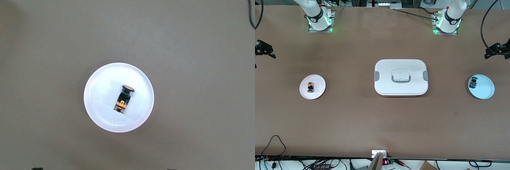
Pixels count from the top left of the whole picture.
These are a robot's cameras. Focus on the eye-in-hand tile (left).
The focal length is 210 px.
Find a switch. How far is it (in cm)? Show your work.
Location: (124, 98)
Endpoints: (119, 111), (129, 86)
Size in pixels = sqrt((129 - 119)^2 + (111 - 86)^2) = 27 px
True size ≈ 6.9 cm
Depth = focal length * true size / size in pixels = 210 * 6.9 / 27 = 53.7 cm
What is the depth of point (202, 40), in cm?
53.1
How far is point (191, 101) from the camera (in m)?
0.55
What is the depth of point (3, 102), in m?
0.60
